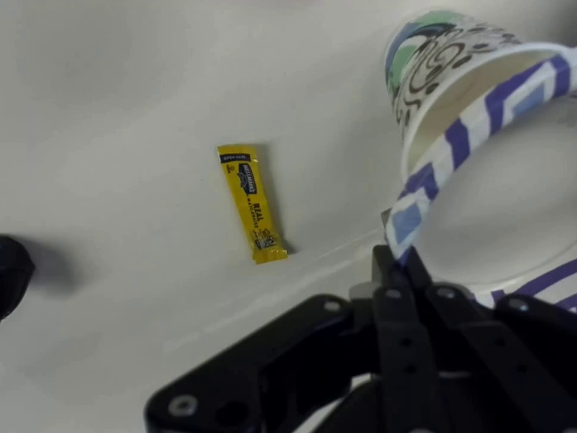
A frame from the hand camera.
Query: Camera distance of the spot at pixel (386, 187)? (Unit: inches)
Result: ~13.2 inches
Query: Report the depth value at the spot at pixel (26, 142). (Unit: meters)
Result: ~0.306 meters
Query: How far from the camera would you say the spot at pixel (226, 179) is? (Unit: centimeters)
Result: ~32.1 centimeters
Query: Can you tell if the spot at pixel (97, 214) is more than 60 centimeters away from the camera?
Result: no
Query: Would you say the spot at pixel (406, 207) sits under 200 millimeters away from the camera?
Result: yes
